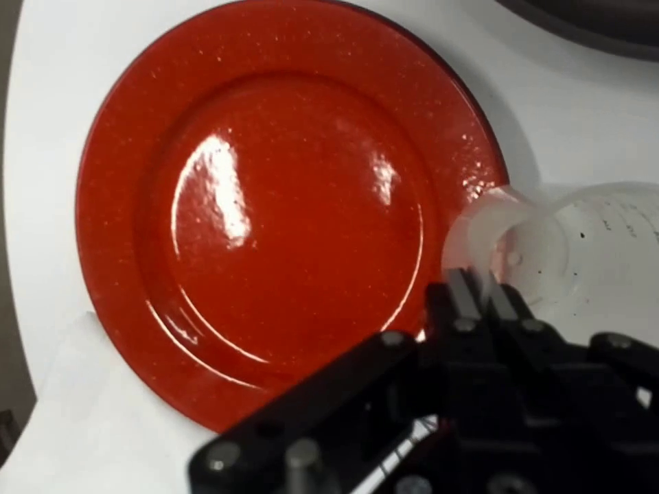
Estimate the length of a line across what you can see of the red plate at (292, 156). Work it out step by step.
Physical size ~ 25.6 cm
Edges: (86, 284), (468, 92)
Apparent size = sqrt((468 - 86)**2 + (284 - 92)**2) = 428 px
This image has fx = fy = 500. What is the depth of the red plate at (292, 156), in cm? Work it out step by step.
Distance = focal length * physical size / apparent size = 500 * 25.6 / 428 = 29.9 cm
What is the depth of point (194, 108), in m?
0.296
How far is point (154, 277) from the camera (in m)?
0.318
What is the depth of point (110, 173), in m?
0.303
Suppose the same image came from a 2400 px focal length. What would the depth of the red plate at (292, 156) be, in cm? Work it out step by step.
Distance = focal length * physical size / apparent size = 2400 * 25.6 / 428 = 143.6 cm
